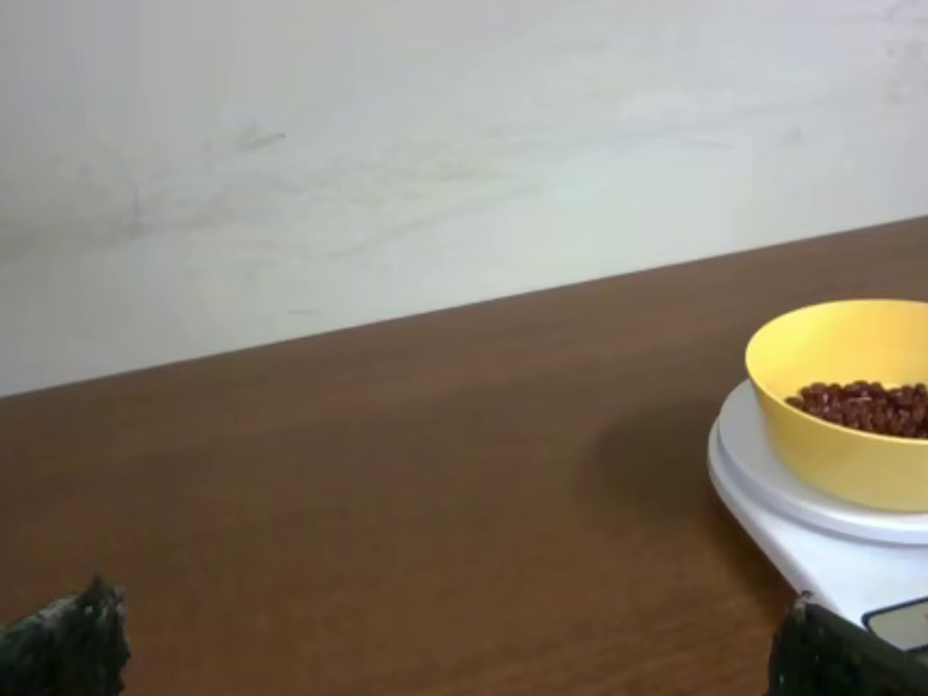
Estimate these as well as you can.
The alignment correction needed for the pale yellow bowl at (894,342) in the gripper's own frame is 225 millimeters right and 63 millimeters down.
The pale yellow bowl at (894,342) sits 350 millimeters from the gripper's fingertips.
